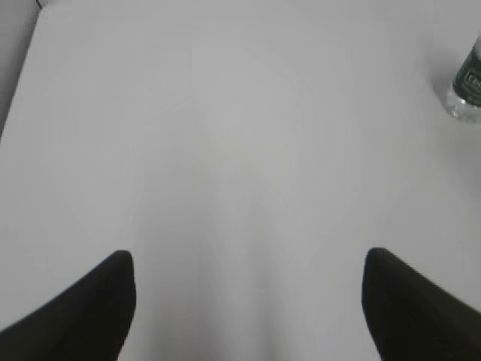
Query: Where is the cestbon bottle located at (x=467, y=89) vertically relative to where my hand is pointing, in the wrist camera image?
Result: up: 15 millimetres
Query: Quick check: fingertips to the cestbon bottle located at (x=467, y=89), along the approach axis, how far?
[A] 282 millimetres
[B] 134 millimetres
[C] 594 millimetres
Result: [A]
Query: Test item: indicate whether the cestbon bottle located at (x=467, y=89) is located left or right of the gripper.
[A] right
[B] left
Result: [A]
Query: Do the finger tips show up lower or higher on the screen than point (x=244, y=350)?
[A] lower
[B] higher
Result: [B]
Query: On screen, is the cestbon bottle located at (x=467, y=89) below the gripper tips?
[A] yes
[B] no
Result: [B]
